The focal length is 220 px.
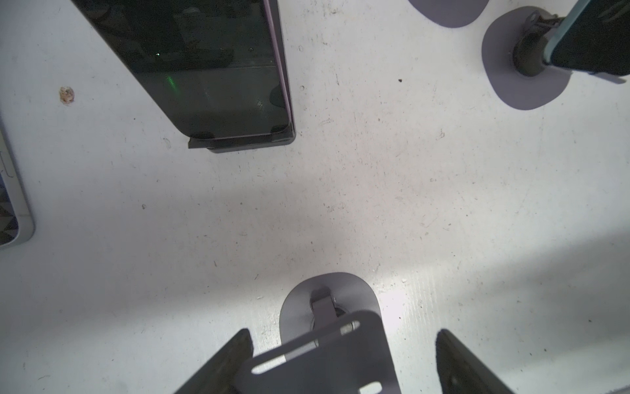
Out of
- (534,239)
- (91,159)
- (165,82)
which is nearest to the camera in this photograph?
(165,82)

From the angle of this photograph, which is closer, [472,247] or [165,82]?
[165,82]

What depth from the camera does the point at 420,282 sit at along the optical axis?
190mm

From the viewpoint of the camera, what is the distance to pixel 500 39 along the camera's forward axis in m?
0.202

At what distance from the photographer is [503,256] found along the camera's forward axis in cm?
19.7

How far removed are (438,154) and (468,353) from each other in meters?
0.158

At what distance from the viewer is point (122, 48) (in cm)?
10.0

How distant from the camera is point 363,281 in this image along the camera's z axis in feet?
0.609

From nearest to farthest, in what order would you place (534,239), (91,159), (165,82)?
(165,82), (91,159), (534,239)

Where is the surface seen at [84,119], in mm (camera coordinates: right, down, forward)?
(-194, -69, 168)

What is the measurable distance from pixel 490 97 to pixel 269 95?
0.192 m

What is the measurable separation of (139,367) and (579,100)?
436mm

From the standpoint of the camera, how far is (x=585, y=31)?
0.451 feet

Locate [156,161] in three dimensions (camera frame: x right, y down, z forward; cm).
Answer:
(-14.4, -4.0, 17.3)

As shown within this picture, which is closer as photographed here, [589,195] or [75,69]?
[75,69]

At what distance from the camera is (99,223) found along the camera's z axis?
0.551 feet

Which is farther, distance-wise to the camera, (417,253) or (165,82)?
(417,253)

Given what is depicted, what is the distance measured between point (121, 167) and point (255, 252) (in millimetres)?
119

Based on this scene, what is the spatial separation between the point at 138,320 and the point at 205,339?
5.1 cm

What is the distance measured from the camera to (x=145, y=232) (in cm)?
17.1

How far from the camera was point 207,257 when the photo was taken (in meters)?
0.175

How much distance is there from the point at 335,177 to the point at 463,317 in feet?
0.516

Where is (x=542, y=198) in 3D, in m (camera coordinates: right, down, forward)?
(0.185, -0.016, 0.202)
